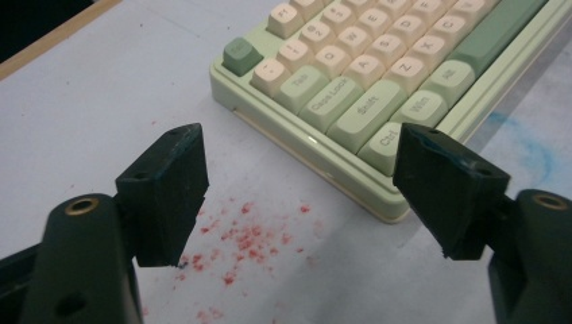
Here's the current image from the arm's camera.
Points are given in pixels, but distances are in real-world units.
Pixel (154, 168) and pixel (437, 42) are 14.7 centimeters apart.
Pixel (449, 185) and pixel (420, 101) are 6.8 centimeters apart.
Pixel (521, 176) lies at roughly 13.5 centimeters from the camera.
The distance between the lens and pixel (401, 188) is 10.1 centimeters.
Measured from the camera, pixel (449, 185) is 7.9 centimeters away.
